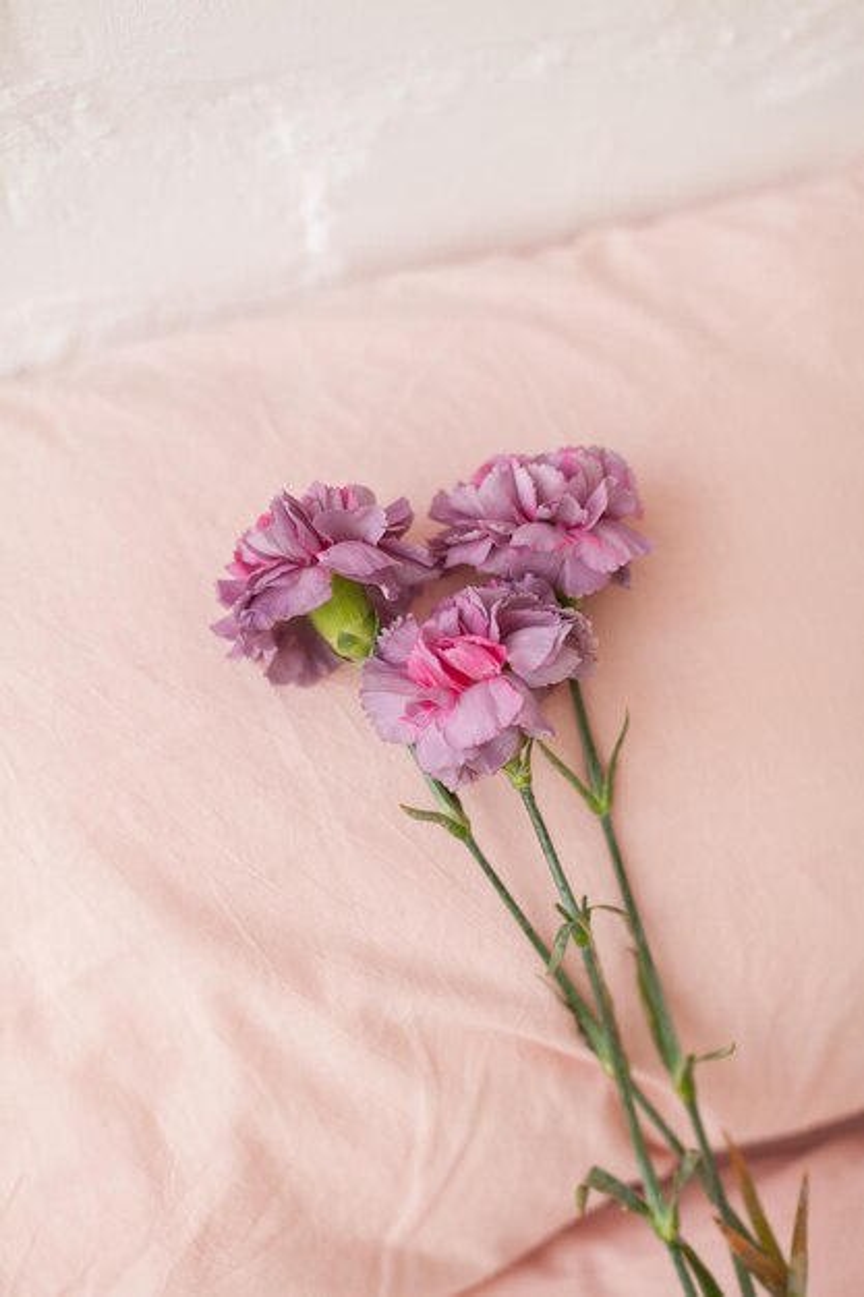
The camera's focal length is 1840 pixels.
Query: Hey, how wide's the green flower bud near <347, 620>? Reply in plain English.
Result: Something like 1.8 centimeters.
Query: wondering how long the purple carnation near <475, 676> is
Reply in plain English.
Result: Approximately 6.4 centimeters.
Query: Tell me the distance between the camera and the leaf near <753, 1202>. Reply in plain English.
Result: 49.5 centimeters, roughly.
